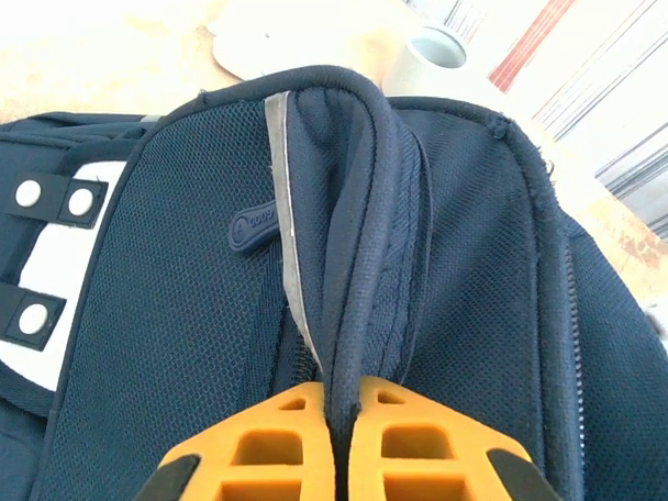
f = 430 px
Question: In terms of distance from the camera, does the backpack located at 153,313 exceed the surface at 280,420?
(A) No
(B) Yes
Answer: B

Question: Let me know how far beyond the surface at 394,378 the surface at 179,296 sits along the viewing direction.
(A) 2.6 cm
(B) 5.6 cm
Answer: A

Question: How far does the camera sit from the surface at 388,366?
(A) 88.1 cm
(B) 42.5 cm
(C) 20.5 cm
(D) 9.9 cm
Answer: D

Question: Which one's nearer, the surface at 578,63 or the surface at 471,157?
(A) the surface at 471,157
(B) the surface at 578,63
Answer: A

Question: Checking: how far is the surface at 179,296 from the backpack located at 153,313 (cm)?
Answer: 1.0 cm

